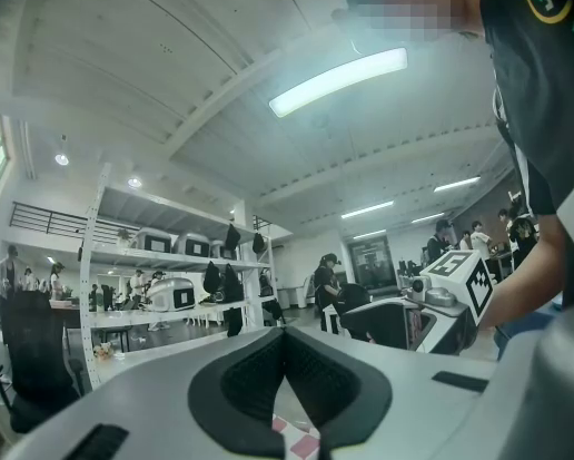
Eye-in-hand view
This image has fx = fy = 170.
the spot at 339,233 distance from lens:
5.52 m
the spot at 354,258 distance from lens:
6.16 m
the spot at 243,274 distance from lens:
2.49 m
the spot at 138,160 distance from lens:
1.46 m
the spot at 186,302 distance from lens:
1.12 m
the spot at 194,218 distance from lens:
1.44 m
distance from camera to the spot at 140,160:
1.48 m
straight-line distance the spot at 186,302 to the spot at 194,218:
0.76 m
